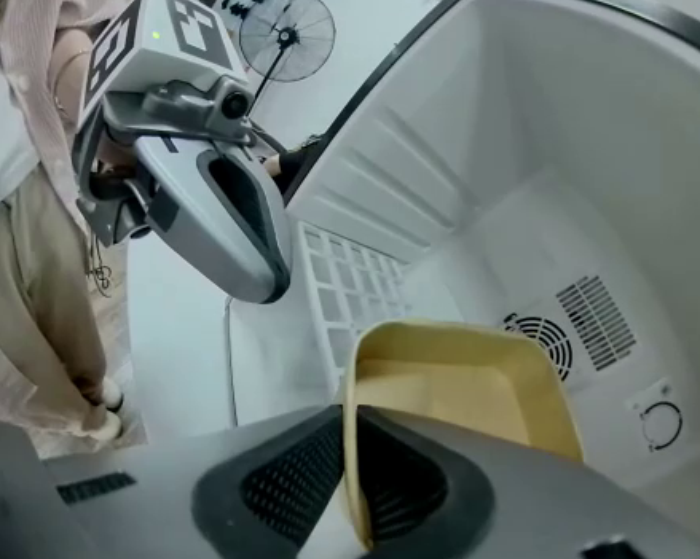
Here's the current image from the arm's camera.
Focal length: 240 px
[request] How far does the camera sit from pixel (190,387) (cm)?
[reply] 26.5 cm
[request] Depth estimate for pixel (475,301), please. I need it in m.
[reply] 0.271 m
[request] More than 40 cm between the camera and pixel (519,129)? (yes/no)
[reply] No
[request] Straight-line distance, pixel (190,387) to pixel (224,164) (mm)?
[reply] 282 mm
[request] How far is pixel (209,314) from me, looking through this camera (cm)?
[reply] 33.9 cm
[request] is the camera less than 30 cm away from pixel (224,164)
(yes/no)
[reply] Yes
